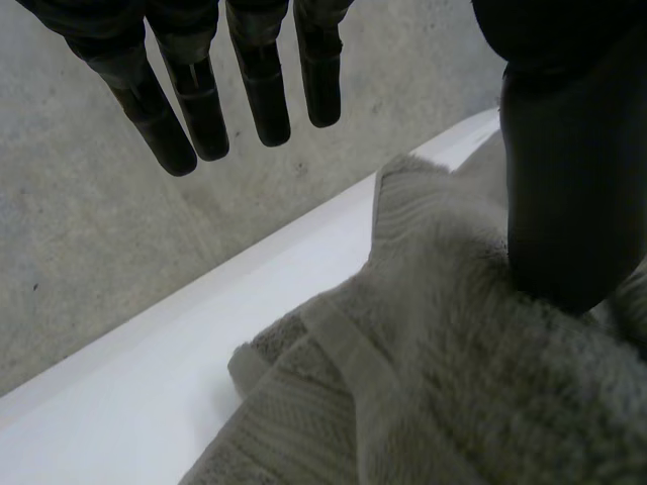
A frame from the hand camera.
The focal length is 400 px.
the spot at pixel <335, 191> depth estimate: 715 millimetres
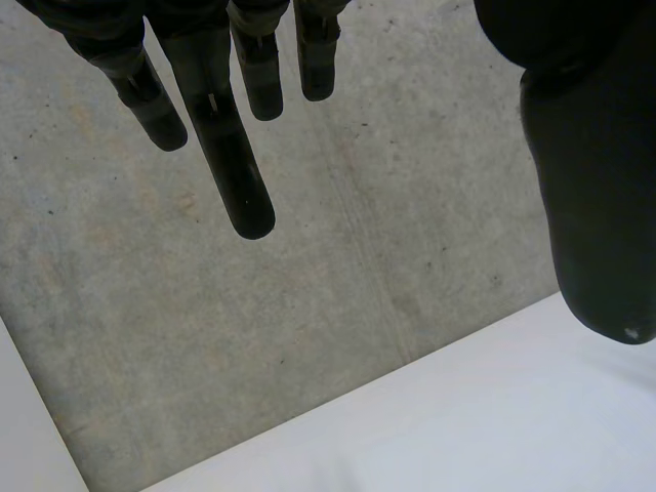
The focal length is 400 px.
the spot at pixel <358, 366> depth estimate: 712 millimetres
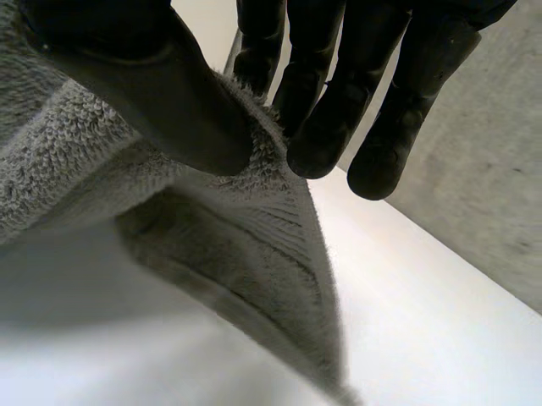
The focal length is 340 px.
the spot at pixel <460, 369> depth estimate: 387 millimetres
